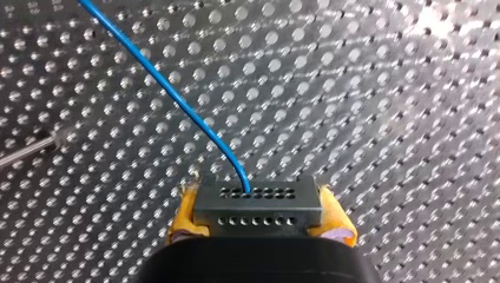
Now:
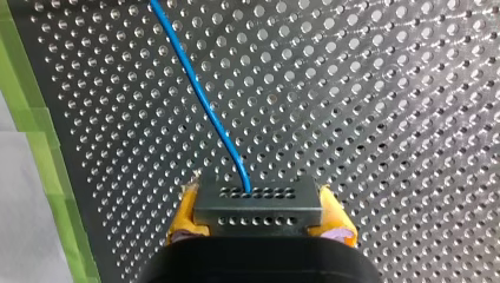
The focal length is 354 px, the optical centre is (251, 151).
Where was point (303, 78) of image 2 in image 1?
[111, 221]
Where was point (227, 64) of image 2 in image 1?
[34, 203]
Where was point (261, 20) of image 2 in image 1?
[61, 167]
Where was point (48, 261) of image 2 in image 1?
out of view
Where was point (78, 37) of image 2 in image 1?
out of view
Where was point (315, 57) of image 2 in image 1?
[119, 203]
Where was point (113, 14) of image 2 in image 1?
out of view
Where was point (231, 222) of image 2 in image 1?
moved
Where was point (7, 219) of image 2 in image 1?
out of view
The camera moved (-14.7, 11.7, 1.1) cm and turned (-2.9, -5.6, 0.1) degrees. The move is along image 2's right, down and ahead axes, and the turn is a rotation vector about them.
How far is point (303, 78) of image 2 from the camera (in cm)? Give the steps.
Same point in image 1: (111, 221)
Lens distortion: small
Corrected for the turn = (111, 221) rotated by (2.9, 5.6, -0.1) degrees = (151, 201)
Parallax in x = 151 - 303 = -152 px
Pixels from centre = 151 - 251 = -100 px
Depth = (focal length * move right - pixels from centre * move ahead) / parallax = (354 * (-14.7) - (-100) * 1.1) / (-152) = (-5203.8 - (-110)) / (-152) = -5093.8 / (-152) = 33.5 cm
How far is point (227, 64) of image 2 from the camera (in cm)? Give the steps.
Same point in image 1: (34, 203)
Lens distortion: small
Corrected for the turn = (34, 203) rotated by (2.9, 5.6, -0.1) degrees = (80, 183)
Parallax in x = 80 - 227 = -147 px
Pixels from centre = 80 - 251 = -171 px
Depth = (focal length * move right - pixels from centre * move ahead) / parallax = (354 * (-14.7) - (-171) * 1.1) / (-147) = (-5203.8 - (-188.1)) / (-147) = -5015.7 / (-147) = 34.1 cm
